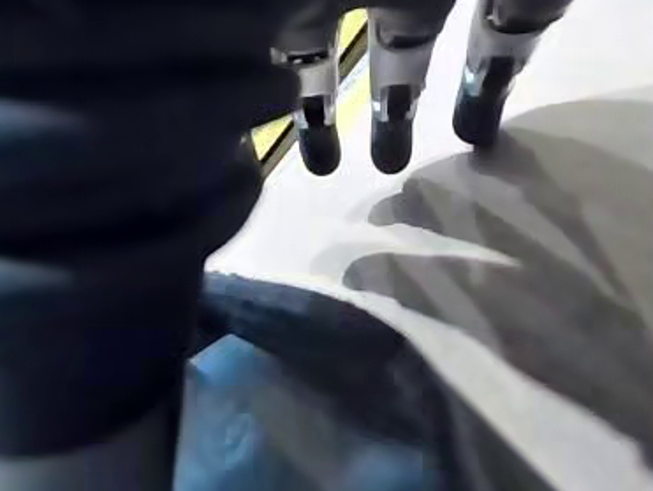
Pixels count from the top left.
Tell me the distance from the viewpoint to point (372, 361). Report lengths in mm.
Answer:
The depth is 124 millimeters.
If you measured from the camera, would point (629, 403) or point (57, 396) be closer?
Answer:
Point (57, 396) is nearer the lens.
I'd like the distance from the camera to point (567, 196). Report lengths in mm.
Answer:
Its depth is about 132 millimeters.
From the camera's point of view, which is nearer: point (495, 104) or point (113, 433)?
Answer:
Point (113, 433) is in front.
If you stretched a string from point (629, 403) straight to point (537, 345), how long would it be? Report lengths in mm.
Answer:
About 17 millimeters.
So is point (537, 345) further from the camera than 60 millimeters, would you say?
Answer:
yes
